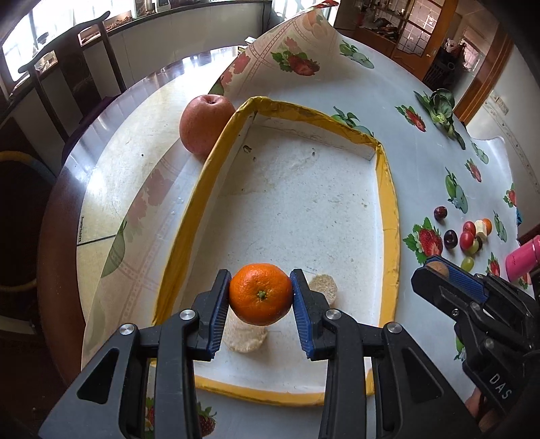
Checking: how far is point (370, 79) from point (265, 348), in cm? Approximately 48.1 cm
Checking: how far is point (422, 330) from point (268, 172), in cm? Approximately 27.1 cm
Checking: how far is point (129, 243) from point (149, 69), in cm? Approximately 116.4 cm
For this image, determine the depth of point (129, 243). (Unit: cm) Approximately 15.4 cm
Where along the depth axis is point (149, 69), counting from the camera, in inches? Approximately 30.9 in
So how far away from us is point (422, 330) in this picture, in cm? Approximately 16.5 cm
